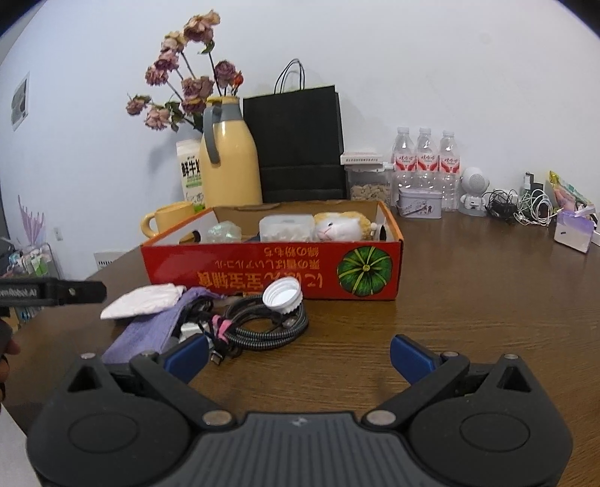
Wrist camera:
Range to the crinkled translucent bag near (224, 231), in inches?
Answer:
Around 16.9 in.
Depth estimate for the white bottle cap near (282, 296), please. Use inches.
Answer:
Around 11.2 in.
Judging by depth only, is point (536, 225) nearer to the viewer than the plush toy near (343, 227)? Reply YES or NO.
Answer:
NO.
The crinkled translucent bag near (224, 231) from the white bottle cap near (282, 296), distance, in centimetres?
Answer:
Around 19.8 cm.
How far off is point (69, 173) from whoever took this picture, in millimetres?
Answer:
Around 988 mm.
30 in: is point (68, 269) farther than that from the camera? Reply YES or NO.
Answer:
YES.
